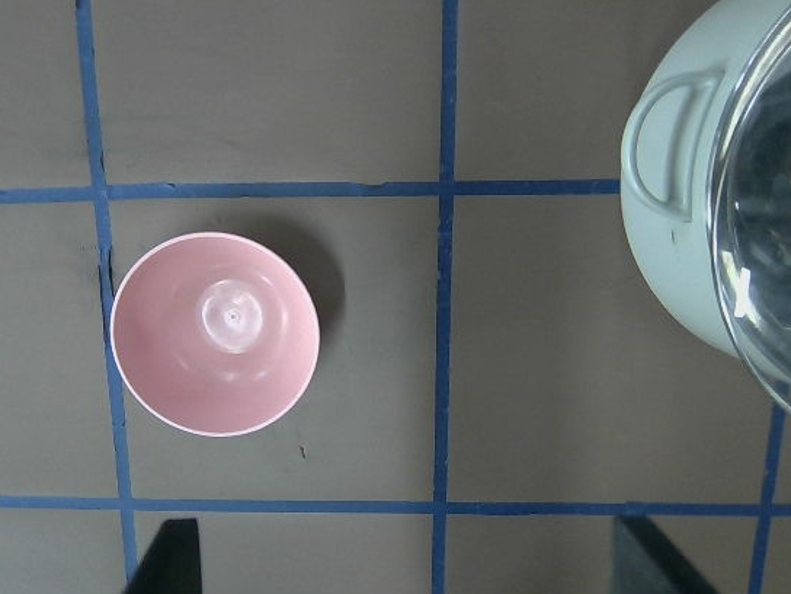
Does reaching the pot at (714,197) mean moving the hand left or right? -> The side of the gripper that the pot at (714,197) is on is the right.
gripper pushed 4.7 in where it points... still short of the pot at (714,197)? -> yes
In the wrist camera image, does the gripper need to move up or down to point straight at the pot at (714,197)? -> Going by the hand-eye camera, the hand must shift toward the pot at (714,197) up.
